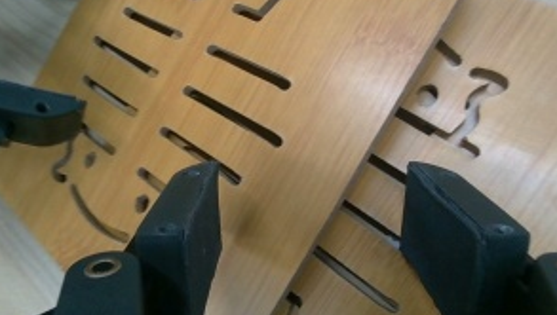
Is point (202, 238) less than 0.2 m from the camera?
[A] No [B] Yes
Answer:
B
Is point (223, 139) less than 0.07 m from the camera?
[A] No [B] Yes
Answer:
A
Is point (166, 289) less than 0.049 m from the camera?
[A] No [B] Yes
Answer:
A
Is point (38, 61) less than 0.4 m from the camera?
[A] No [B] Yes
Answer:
B
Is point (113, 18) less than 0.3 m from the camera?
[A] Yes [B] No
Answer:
A
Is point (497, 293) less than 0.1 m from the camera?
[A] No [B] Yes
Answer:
B
